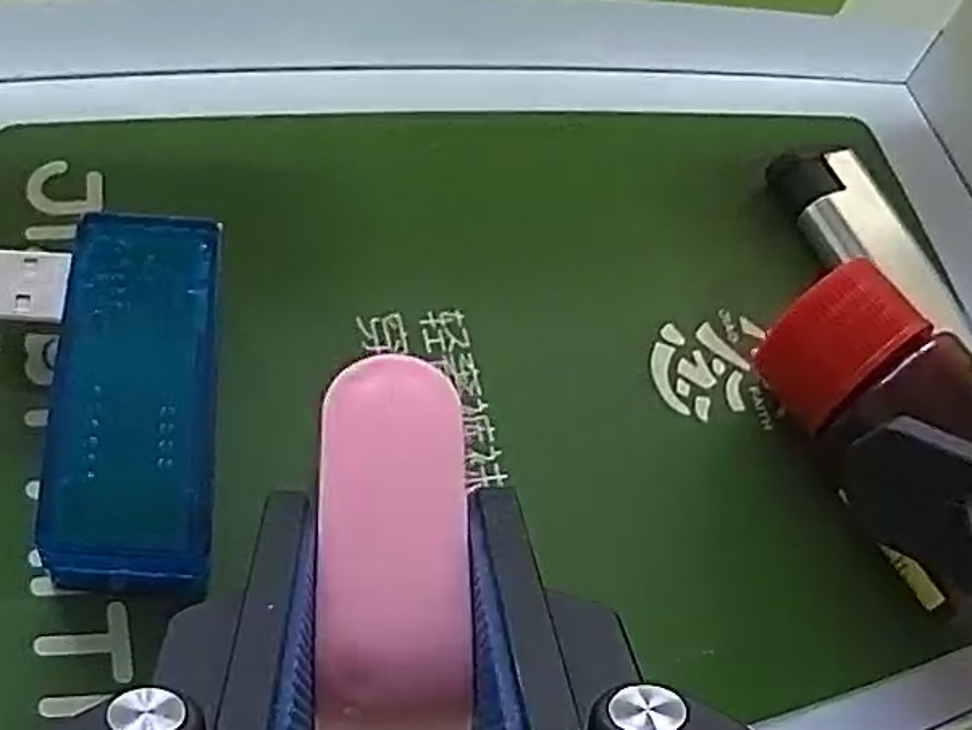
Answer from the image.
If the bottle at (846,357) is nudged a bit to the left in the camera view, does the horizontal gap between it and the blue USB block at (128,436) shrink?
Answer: yes
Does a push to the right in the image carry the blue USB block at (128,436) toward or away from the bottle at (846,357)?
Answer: toward
